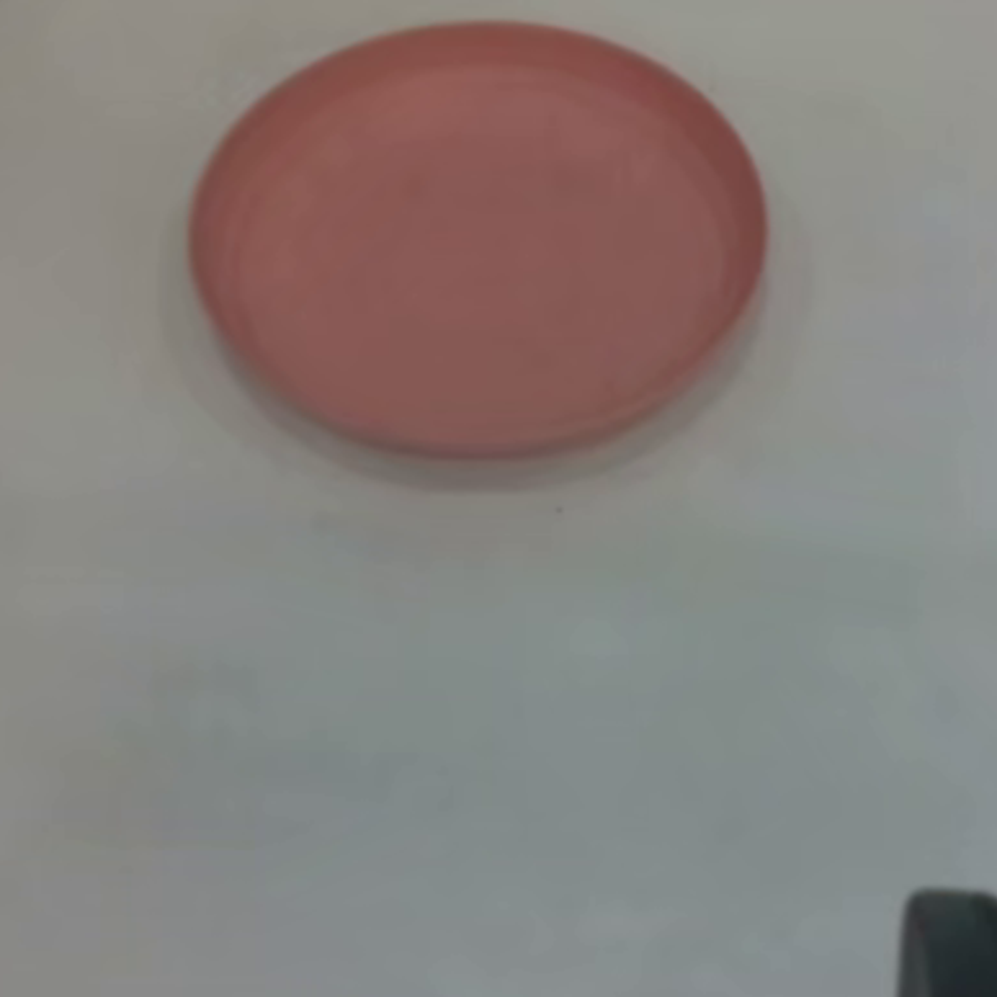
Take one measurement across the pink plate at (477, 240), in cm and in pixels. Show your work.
Real size: about 20.4 cm
Opposite edges: (191, 239), (763, 239)
Size in pixels = 763 - 191 = 572 px
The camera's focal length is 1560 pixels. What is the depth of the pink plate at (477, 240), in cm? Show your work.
Depth = focal length * real size / size in pixels = 1560 * 20.4 / 572 = 55.6 cm
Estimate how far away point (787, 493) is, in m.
0.520
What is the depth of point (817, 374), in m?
0.545
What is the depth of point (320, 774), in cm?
47.0
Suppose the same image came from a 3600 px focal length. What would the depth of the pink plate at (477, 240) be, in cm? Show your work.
Depth = focal length * real size / size in pixels = 3600 * 20.4 / 572 = 128.4 cm
